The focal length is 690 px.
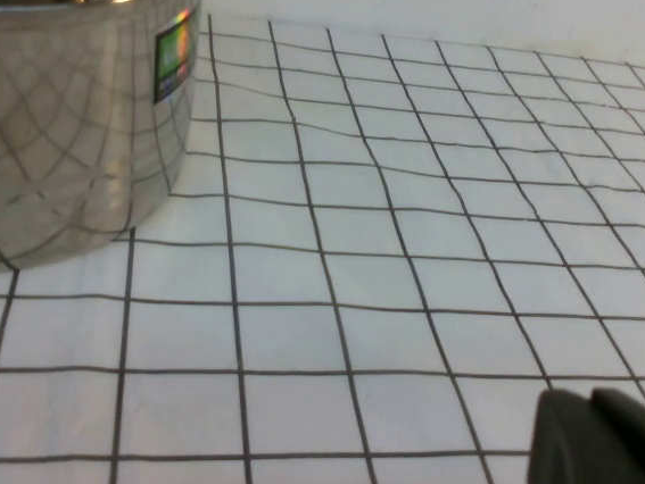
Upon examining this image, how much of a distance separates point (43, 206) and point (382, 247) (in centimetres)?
17.7

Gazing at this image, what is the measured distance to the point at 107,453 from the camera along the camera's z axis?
256 mm

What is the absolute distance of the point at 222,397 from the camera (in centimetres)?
28.5

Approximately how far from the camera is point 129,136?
0.30 meters

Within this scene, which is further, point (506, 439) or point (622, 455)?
point (506, 439)

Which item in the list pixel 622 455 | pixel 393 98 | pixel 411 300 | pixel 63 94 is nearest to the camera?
pixel 622 455

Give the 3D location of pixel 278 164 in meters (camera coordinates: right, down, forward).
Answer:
(-0.027, -0.047, 0.418)

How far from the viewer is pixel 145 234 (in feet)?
1.14

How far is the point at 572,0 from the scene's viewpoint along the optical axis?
0.60 m

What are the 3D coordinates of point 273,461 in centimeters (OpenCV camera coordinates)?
(-1.9, 8.6, 26.9)

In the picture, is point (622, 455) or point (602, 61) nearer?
point (622, 455)

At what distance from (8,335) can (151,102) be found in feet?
0.38

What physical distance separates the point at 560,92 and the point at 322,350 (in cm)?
37.3

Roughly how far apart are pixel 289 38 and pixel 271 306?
290mm

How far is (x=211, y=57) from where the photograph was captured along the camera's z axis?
497 mm

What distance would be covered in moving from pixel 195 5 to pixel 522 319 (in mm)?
222

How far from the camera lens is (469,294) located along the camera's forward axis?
1.209 ft

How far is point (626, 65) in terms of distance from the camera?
2.154 ft

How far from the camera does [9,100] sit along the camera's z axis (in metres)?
0.25

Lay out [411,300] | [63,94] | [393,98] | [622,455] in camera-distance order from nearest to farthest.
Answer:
[622,455]
[63,94]
[411,300]
[393,98]

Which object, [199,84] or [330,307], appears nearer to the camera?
[330,307]

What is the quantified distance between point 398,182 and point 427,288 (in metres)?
0.09

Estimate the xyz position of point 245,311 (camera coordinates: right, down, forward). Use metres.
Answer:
(-0.036, 0.033, 0.323)
